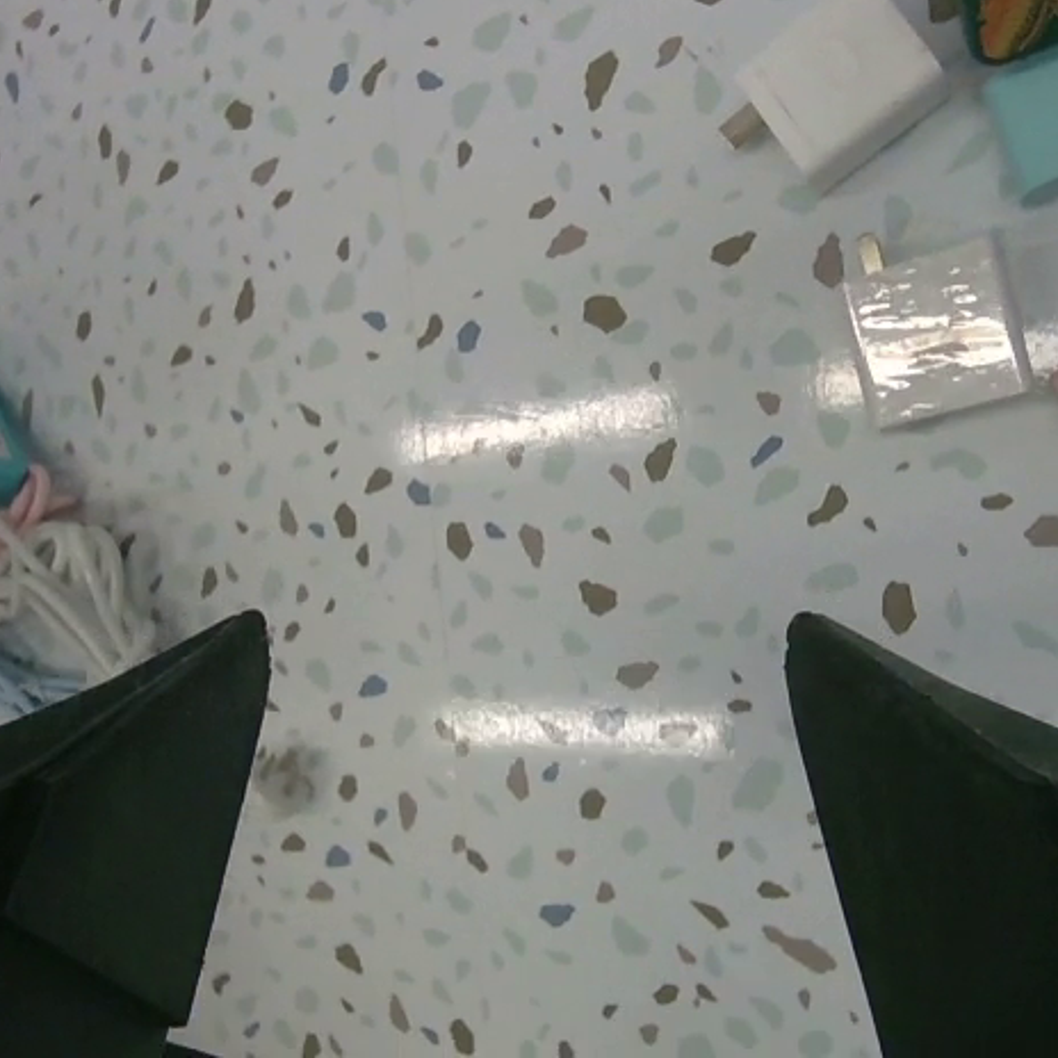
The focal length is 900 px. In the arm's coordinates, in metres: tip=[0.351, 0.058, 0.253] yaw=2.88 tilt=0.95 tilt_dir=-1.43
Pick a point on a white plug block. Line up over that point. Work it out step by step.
White plug block: at (847, 78)
Going straight down, the gripper lands at: (820, 552)
Offset right in the image ≈ 0.016 m
Offset up in the image ≈ 0.171 m
Image right, in the arm's axes = (cos(yaw), sin(yaw)) = (cos(2.88), sin(2.88)) = (-0.966, 0.259)
Image up, in the arm's axes = (-sin(yaw), cos(yaw)) = (-0.259, -0.966)
Move = offset right × image right + offset up × image up = 0.016 × (-0.966, 0.259) + 0.171 × (-0.259, -0.966) = (-0.060, -0.161) m
Target = tip + move = (0.351, 0.058) + (-0.060, -0.161) = (0.291, -0.103) m
Distance to move = √((-0.060)² + (-0.161)²) = 0.172 m
Lined up to begin with (within 0.02 m)? 0.172 ≥ 0.02, so no
